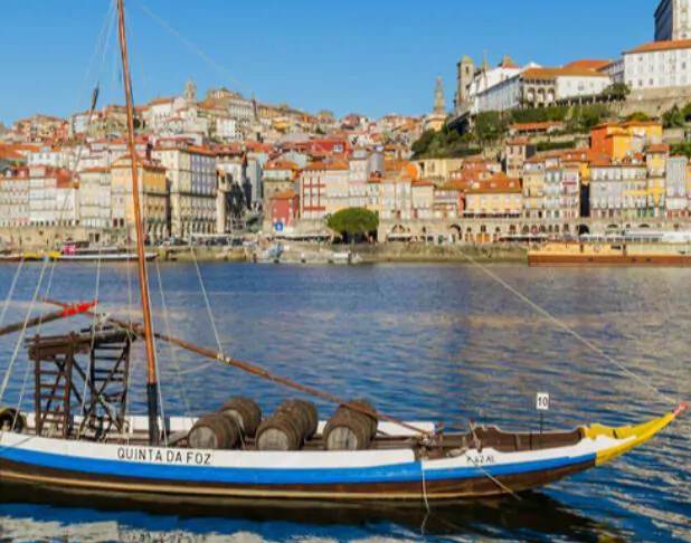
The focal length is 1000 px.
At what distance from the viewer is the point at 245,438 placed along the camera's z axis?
53.3 ft

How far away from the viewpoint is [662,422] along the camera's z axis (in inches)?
581

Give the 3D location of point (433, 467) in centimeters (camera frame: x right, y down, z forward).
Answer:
(127, 284, 1447)

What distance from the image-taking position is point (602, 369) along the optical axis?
93.7 ft

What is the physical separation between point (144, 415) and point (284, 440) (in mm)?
6625

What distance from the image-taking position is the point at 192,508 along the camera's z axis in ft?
48.9

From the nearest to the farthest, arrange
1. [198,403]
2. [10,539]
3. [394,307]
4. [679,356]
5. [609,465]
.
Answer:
[10,539], [609,465], [198,403], [679,356], [394,307]

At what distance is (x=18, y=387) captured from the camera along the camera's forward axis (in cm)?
2627

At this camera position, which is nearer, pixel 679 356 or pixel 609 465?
pixel 609 465

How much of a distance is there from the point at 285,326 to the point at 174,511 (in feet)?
89.1

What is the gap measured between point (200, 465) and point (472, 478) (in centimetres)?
400

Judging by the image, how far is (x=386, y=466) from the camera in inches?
571

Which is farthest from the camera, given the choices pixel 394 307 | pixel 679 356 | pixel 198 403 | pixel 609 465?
pixel 394 307

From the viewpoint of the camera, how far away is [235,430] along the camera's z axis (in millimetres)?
15531

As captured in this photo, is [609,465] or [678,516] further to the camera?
[609,465]

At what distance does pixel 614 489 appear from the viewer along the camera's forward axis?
1587 cm

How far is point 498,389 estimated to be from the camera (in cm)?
2514

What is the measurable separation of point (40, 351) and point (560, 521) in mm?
8473

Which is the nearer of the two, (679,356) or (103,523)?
(103,523)

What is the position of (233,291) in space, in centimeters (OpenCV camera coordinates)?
(-759, 134, 6750)

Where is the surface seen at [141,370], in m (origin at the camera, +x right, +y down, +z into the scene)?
(-5.74, 2.79, 28.10)

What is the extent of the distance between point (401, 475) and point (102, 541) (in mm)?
4288

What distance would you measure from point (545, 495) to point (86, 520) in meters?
6.91
